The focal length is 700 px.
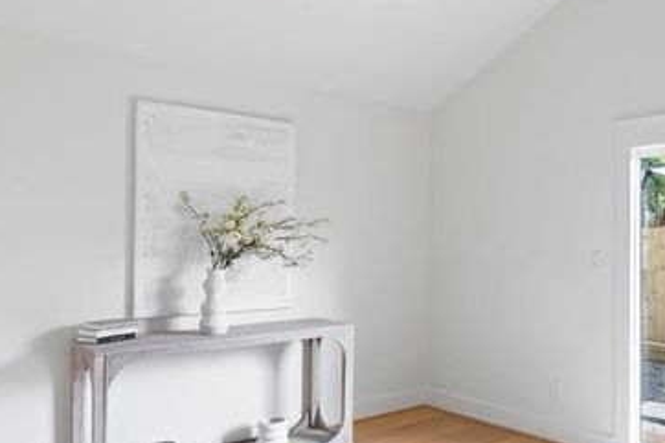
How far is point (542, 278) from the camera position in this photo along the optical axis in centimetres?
415

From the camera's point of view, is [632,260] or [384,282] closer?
[632,260]

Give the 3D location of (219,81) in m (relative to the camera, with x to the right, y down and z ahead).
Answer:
(-0.60, -0.80, 4.16)

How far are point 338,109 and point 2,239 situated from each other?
2030mm

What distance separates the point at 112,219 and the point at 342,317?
5.04ft

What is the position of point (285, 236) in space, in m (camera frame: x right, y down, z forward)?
(-0.24, 0.08, 4.34)

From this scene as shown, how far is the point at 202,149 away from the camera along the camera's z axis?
409 centimetres

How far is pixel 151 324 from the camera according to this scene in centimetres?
395

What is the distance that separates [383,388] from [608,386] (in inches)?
63.5

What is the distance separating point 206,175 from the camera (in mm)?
4100

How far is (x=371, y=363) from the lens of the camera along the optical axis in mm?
4774

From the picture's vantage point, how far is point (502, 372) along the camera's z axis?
14.5 feet

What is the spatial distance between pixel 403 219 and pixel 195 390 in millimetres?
1776

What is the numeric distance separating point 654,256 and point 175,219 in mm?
2628

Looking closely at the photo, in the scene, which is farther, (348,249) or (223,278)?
(348,249)

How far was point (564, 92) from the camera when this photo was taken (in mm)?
4049

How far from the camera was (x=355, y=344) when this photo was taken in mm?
4660

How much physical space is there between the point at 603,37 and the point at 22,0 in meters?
2.95

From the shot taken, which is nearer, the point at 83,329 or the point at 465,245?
the point at 83,329

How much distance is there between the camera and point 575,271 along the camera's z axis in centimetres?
396

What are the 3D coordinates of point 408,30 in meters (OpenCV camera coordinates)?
(0.48, -1.14, 4.13)
